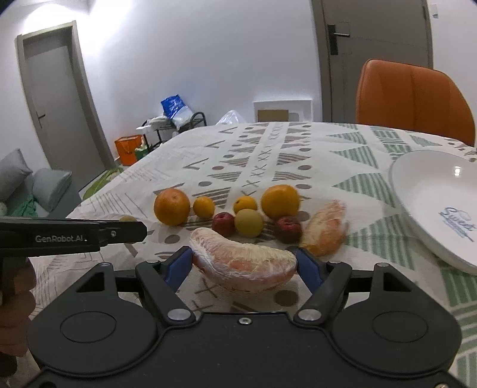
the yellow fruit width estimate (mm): 27
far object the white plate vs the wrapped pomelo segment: white plate
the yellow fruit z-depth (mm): 201
